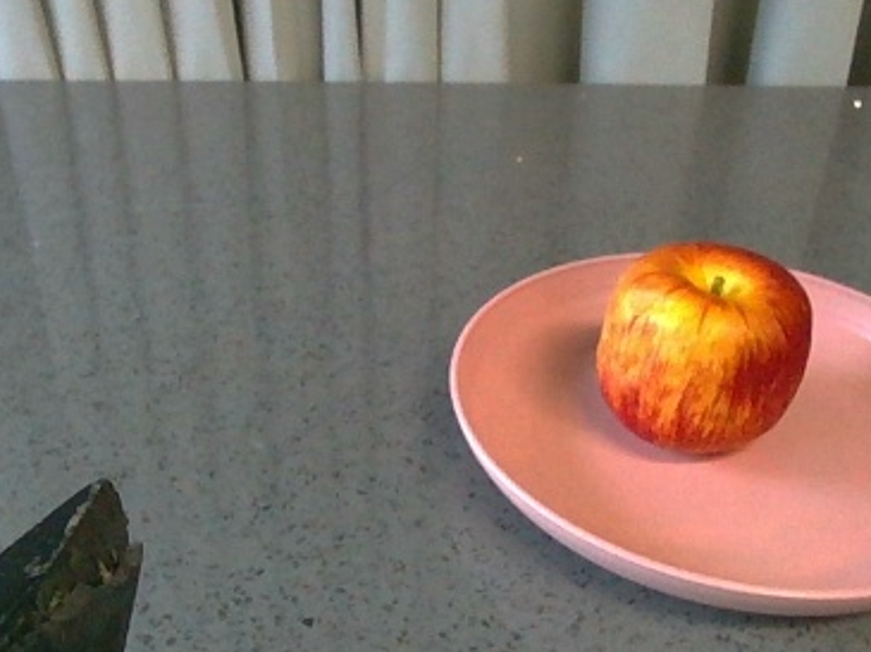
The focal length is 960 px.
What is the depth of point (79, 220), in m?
0.509
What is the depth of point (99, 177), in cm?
55.8
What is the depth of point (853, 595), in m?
0.249
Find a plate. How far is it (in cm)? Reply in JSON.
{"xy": [802, 519], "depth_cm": 31.0}
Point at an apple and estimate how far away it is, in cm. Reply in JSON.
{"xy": [702, 349], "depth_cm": 30.0}
